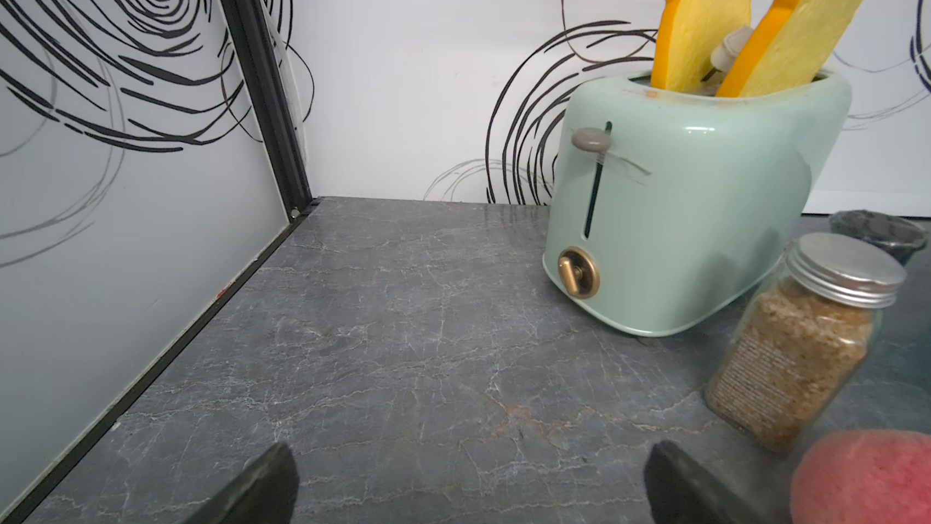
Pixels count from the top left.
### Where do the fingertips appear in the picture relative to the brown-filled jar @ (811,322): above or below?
The fingertips appear below the brown-filled jar @ (811,322) in the picture.

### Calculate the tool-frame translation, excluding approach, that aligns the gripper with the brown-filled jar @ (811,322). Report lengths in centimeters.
It's 17.0 cm to the right and 2.5 cm down.

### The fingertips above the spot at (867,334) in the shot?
No.

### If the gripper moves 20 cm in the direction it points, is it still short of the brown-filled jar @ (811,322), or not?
no

